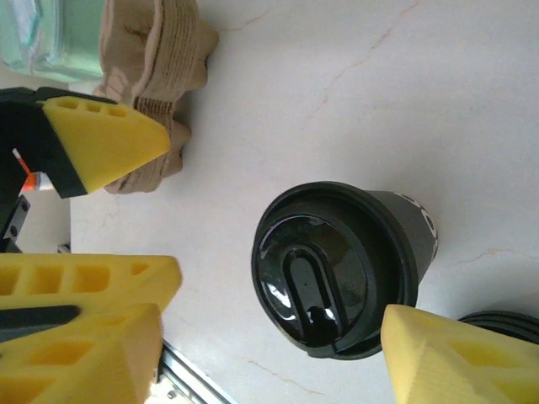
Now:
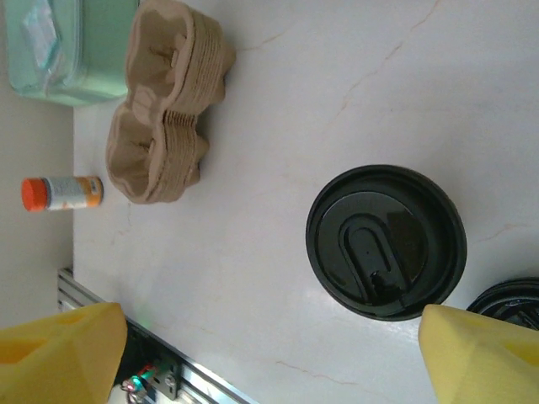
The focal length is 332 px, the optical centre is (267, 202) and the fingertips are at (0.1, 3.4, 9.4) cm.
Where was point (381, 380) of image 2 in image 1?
[344, 393]
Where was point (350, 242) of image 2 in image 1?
[290, 268]
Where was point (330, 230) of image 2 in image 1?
[271, 252]
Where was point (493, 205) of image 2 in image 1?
[477, 225]
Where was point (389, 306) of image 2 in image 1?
[322, 350]
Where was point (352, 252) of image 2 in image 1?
[291, 280]
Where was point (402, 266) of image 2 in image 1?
[339, 306]
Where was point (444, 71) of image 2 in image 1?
[434, 66]
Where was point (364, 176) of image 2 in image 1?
[313, 194]
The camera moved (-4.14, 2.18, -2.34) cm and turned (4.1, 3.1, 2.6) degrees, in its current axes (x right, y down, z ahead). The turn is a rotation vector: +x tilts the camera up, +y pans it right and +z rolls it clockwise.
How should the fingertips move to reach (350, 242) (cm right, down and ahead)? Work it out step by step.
Same point in image 1: (290, 268)
Lens distortion: small
With the camera's turn undone = (290, 268) rotated by (-4.1, -3.1, -2.6) degrees = (276, 292)
Parallax in x = 276 - 350 = -74 px
Pixels from centre = 276 - 267 = 9 px
Depth = (focal length × move right - pixels from centre × move ahead) / parallax = (332 × (-4.14) - 9 × (-2.34)) / (-74) = (-1374.48 - (-21.06)) / (-74) = -1353.42 / (-74) = 18.3 cm
Right of the camera = (x - centre x) × depth / focal length = (350 - 267) × 18.3 / 332 = 4.6 cm
Down from the camera = (y - centre y) × depth / focal length = (242 - 202) × 18.3 / 332 = 2.2 cm
From the fingertips = (right, down, depth) - fingertips = (4.6, 2.2, 18.3) - (0.1, 3.4, 9.4) = (4.5, -1.2, 8.9) cm
Between the fingers? no
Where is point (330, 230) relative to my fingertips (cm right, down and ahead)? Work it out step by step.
Same point in image 1: (271, 252)
Lens distortion: small
With the camera's turn undone = (271, 252) rotated by (-4.1, -3.1, -2.6) degrees = (256, 277)
Parallax in x = 256 - 330 = -74 px
Pixels from centre = 256 - 267 = -11 px
Depth = (focal length × move right - pixels from centre × move ahead) / parallax = (332 × (-4.14) - (-11) × (-2.34)) / (-74) = (-1374.48 - 25.74) / (-74) = -1400.22 / (-74) = 18.9 cm
Right of the camera = (x - centre x) × depth / focal length = (330 - 267) × 18.9 / 332 = 3.6 cm
Down from the camera = (y - centre y) × depth / focal length = (230 - 202) × 18.9 / 332 = 1.6 cm
From the fingertips = (right, down, depth) - fingertips = (3.6, 1.6, 18.9) - (0.1, 3.4, 9.4) = (3.5, -1.8, 9.5) cm
Between the fingers? no
